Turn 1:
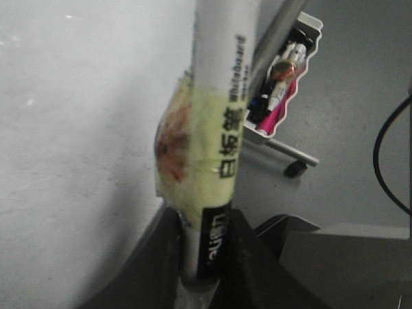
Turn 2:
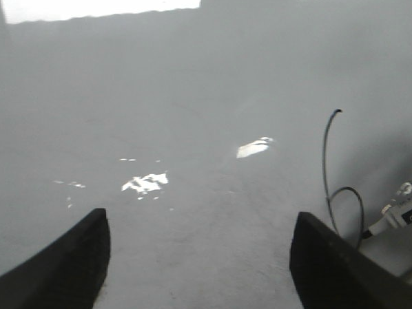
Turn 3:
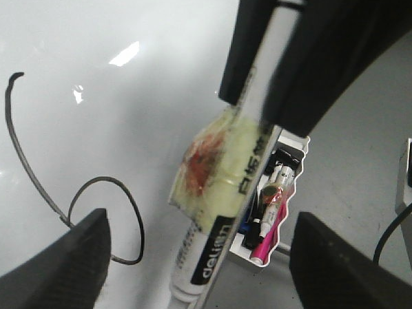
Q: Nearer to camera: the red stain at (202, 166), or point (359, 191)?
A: The red stain at (202, 166).
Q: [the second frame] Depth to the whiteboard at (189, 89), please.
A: About 22.6 cm.
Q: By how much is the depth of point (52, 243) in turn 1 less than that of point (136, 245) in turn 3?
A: 6.0 cm.
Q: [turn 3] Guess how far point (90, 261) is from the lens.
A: About 9.3 cm.
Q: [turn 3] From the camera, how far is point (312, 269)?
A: About 10.0 cm.
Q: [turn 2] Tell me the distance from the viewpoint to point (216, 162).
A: About 22.9 cm.
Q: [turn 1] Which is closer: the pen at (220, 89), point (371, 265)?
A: The pen at (220, 89).
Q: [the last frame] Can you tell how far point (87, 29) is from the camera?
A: About 18.6 cm.
